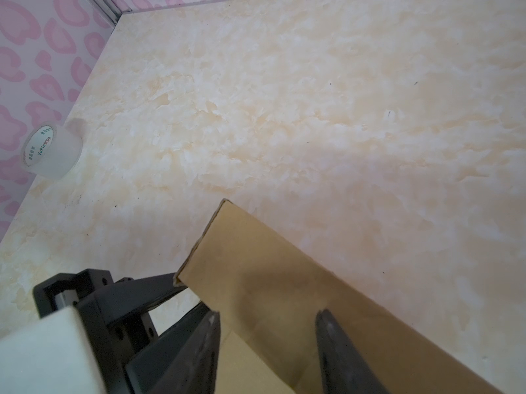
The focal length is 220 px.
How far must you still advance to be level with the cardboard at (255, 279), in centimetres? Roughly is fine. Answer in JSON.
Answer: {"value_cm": 2}
